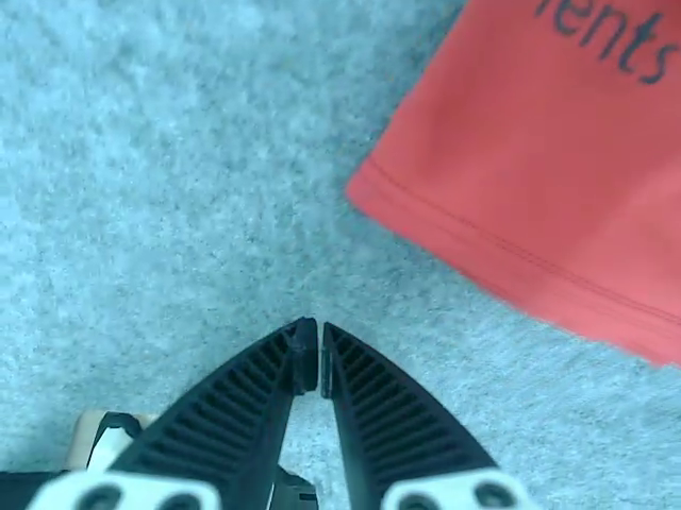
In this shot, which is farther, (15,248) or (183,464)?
(15,248)

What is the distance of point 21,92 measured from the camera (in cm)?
17.8

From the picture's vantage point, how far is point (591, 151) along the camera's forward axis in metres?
0.153

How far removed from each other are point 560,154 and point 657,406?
0.155 metres

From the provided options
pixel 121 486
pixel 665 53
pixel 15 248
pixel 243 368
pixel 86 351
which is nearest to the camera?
pixel 121 486

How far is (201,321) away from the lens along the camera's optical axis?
0.738 feet

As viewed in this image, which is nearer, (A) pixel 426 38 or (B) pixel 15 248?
(A) pixel 426 38

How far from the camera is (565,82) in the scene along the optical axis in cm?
14.3

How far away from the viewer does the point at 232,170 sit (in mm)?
187

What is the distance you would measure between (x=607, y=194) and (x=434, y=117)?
61mm

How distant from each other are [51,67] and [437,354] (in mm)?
194

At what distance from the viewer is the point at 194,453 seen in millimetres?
84

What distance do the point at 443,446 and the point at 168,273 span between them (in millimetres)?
162

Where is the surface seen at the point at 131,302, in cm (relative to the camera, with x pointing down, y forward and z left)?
(2.2, 22.3, 10.2)

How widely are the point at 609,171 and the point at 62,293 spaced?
0.232m

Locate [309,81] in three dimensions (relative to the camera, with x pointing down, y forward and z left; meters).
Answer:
(-0.061, 0.169, 0.015)

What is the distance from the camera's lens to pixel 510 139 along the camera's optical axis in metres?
0.151

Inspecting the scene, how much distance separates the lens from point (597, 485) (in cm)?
26.2

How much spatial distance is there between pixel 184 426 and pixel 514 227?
12.2cm

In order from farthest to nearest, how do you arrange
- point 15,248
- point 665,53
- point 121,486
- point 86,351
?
point 86,351 → point 15,248 → point 665,53 → point 121,486

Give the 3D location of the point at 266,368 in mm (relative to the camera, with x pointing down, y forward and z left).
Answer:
(27, 113, 20)

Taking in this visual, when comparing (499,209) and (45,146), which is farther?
(45,146)

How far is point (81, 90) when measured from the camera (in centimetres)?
17.6
